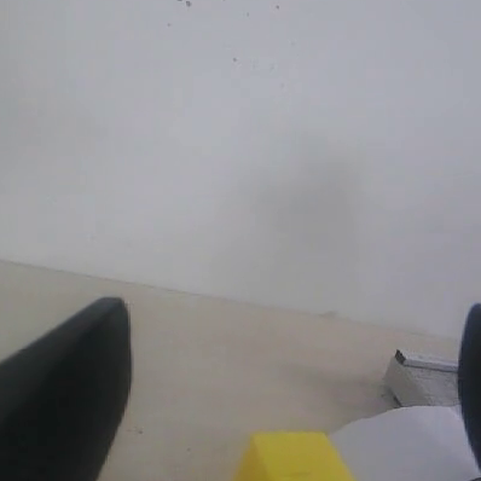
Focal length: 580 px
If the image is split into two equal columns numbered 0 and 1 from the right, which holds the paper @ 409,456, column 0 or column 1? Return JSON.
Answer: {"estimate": "column 0"}
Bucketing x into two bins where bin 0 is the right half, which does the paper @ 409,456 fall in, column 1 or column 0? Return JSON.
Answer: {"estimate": "column 0"}
